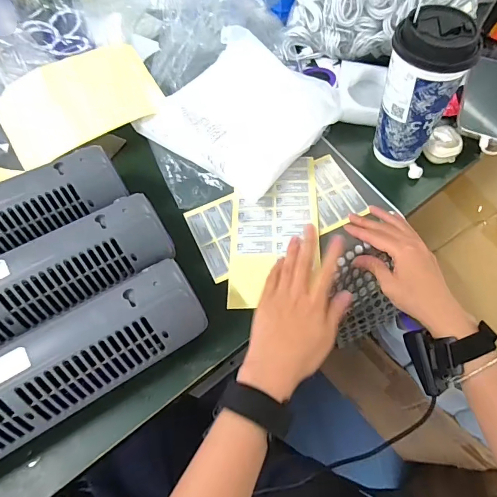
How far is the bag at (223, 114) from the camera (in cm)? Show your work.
Endpoints: (261, 42), (160, 147)
True size ≈ 19.8 cm
Apparent size = √((261 - 160)² + (147 - 42)²) = 146 px
Focal length ≈ 380 px
Depth = focal length · true size / apparent size = 380 · 19.8 / 146 = 51.5 cm
